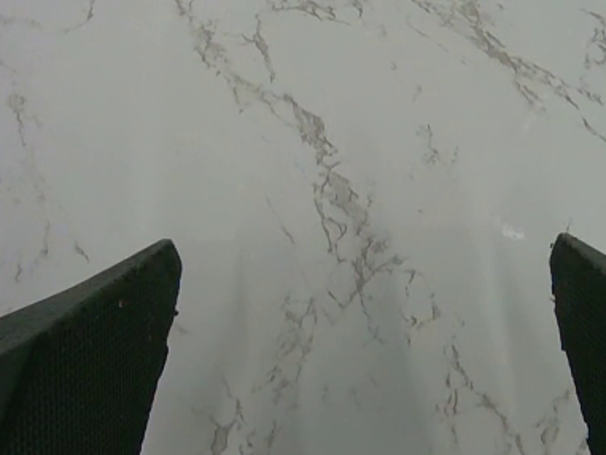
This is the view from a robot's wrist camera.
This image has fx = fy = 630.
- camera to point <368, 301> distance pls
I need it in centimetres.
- 22.3 cm.
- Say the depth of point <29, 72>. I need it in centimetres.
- 26.4 cm.
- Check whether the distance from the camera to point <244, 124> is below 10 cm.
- Nope.
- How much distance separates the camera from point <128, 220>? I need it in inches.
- 9.3 in.
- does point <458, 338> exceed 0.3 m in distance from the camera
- Nope.
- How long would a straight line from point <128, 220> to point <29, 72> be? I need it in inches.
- 3.3 in.
